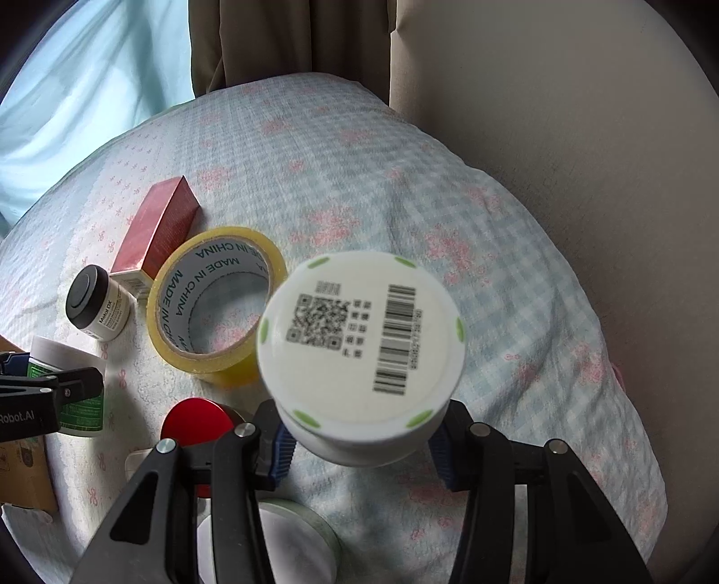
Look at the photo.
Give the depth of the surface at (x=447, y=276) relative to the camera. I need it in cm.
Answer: I'd estimate 18.7 cm.
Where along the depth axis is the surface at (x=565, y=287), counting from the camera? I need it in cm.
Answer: Depth: 19.5 cm.
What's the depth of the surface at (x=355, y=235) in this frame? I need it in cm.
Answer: Estimated at 20.0 cm.
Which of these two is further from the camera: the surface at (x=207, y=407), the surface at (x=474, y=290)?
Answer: Farther: the surface at (x=474, y=290)
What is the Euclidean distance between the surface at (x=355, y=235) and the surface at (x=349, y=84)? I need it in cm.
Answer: Estimated: 43.8 cm.
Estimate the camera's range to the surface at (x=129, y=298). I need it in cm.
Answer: Somewhere near 17.7 cm.
